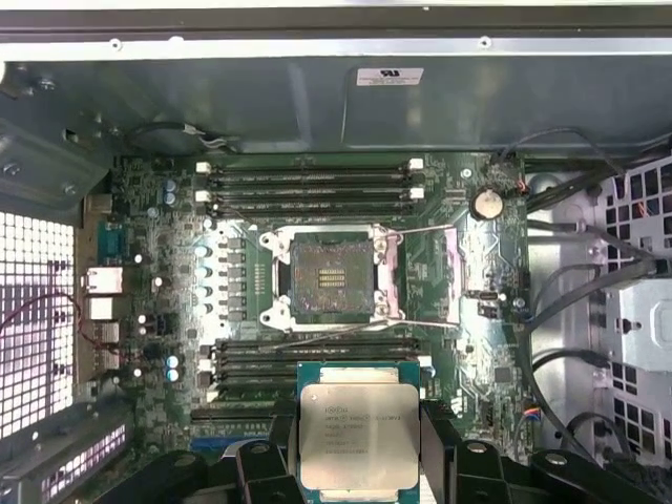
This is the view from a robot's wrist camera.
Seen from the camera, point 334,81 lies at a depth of 19.7 cm.
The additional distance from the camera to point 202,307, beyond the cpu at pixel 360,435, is 15.3 cm.
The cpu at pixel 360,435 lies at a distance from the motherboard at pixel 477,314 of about 18.3 cm.
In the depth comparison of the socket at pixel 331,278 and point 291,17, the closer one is point 291,17.
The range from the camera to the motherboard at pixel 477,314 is 30.0 cm.
